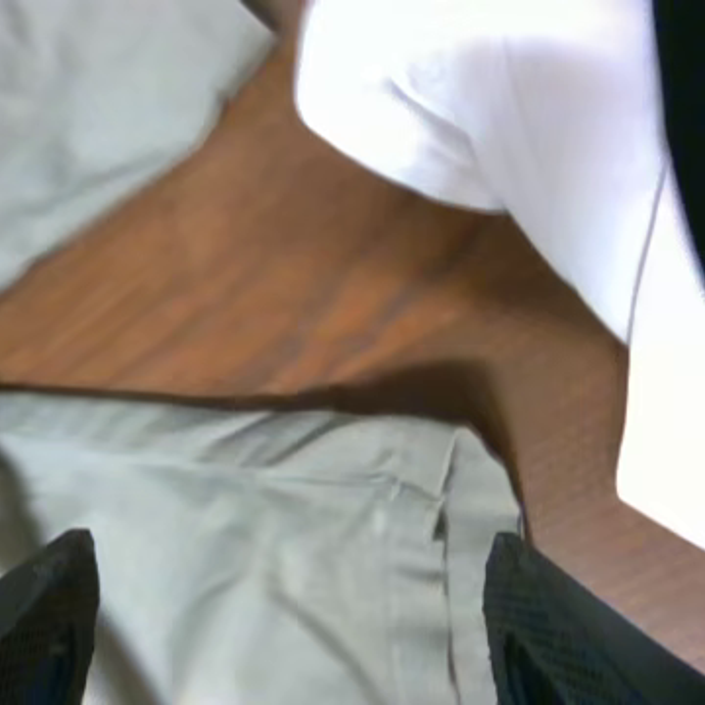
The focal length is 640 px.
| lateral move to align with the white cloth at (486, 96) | Right: 6 centimetres |
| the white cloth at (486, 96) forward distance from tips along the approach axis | 13 centimetres |
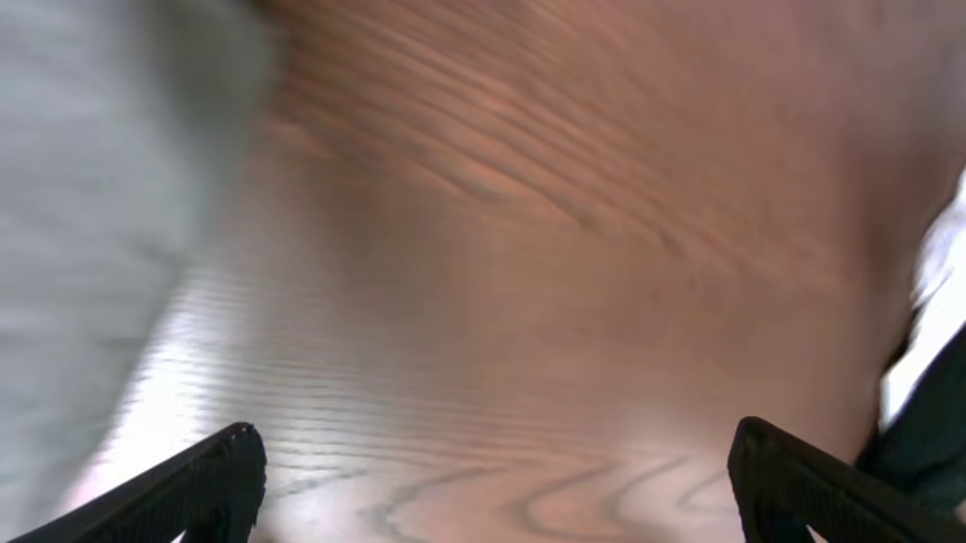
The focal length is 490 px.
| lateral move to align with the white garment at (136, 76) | Left: 15 centimetres |
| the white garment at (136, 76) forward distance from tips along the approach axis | 16 centimetres |
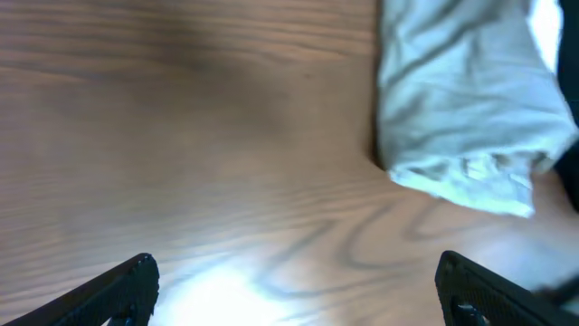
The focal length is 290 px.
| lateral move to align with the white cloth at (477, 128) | Right: 22 centimetres |
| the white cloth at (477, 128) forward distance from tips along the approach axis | 26 centimetres |
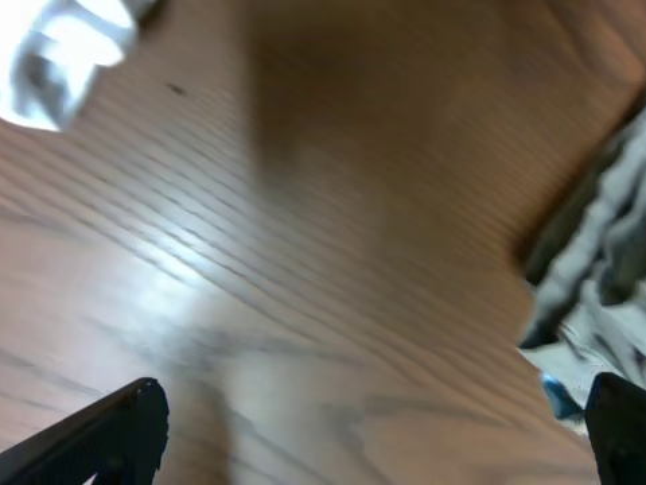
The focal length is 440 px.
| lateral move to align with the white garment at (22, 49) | Left: 10 centimetres |
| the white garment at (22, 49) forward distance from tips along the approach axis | 7 centimetres |
